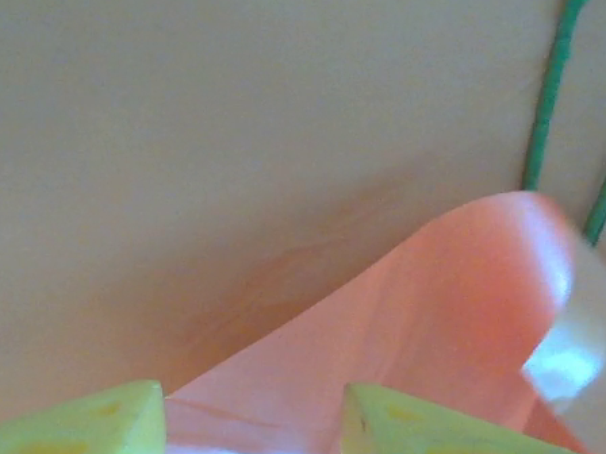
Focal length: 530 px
pixel x=478, y=120 distance to camera (cm) ... 19
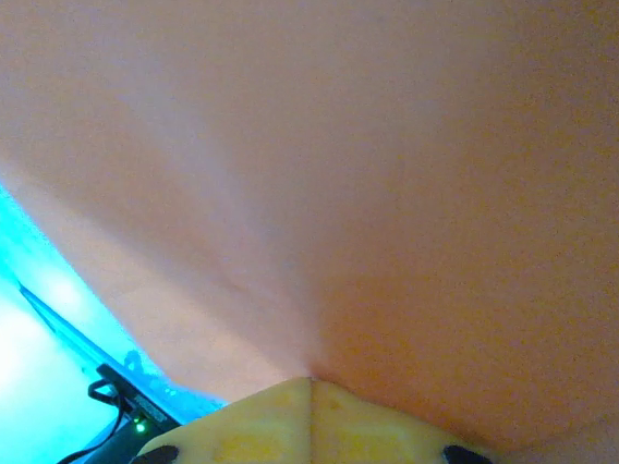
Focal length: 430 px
pixel x=257, y=226 distance to camera (cm) ... 8
